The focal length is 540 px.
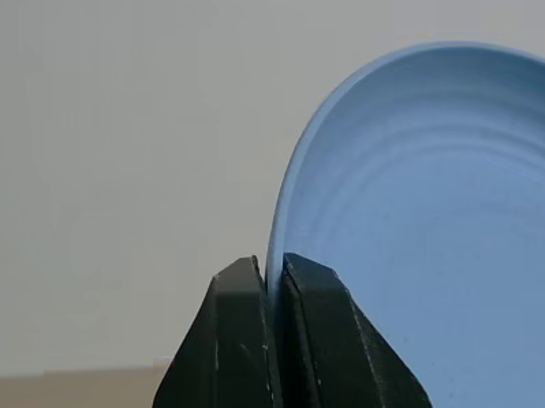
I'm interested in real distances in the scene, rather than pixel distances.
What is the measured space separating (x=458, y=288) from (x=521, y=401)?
3.1cm

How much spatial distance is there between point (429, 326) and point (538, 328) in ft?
0.123

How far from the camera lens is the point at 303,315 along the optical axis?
0.076 metres

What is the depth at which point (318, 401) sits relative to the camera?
2.51 inches

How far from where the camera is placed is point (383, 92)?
0.485ft

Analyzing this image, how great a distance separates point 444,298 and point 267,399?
9.1 centimetres

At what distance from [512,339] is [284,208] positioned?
76 mm

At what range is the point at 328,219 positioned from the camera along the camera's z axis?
13.0 cm

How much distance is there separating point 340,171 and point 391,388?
0.075 metres

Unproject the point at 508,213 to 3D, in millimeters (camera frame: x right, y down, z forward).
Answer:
(70, 3, 168)

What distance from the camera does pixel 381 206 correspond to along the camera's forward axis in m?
0.144

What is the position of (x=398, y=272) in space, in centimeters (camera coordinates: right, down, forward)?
(3.1, 1.7, 13.9)

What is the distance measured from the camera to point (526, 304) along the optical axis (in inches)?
6.06

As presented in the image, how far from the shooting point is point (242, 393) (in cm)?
6.3

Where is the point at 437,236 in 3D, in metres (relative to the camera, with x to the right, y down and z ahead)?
(0.044, 0.009, 0.150)

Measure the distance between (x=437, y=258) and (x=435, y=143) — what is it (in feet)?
0.116

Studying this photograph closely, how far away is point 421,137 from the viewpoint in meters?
0.159

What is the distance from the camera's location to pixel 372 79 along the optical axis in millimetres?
144
